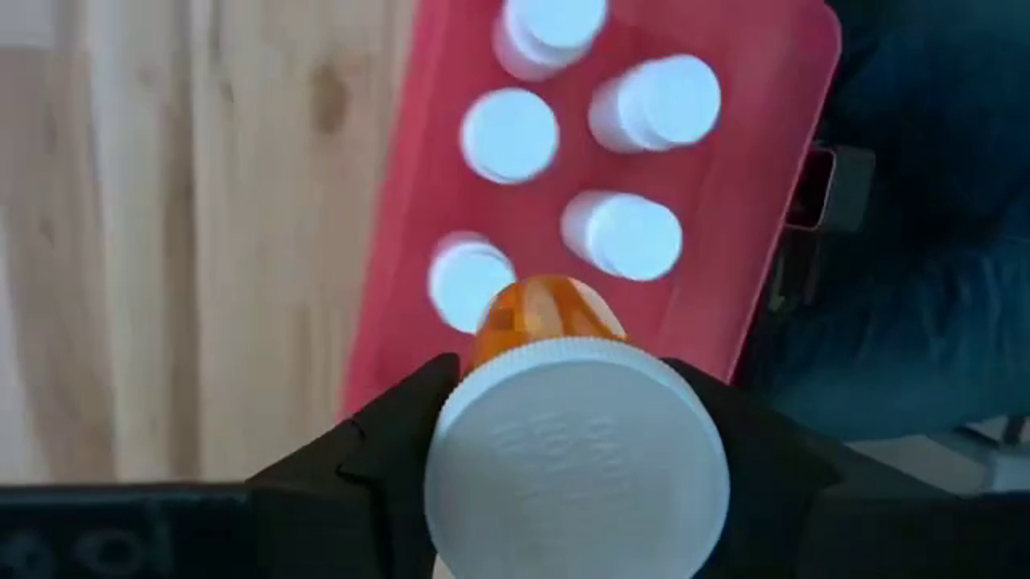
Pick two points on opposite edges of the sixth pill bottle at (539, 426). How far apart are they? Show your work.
Actual size ≈ 3.8 cm
Edges: (435, 426), (713, 426)
Apparent size = 713 - 435 = 278 px
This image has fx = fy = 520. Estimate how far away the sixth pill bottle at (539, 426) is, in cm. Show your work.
Depth = focal length · actual size / apparent size = 520 · 3.8 / 278 = 7.1 cm
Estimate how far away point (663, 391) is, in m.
0.069
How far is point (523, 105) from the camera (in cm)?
21.6
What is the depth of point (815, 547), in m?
0.061
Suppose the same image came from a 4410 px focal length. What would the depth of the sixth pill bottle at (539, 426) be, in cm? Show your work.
Depth = focal length · actual size / apparent size = 4410 · 3.8 / 278 = 60.3 cm
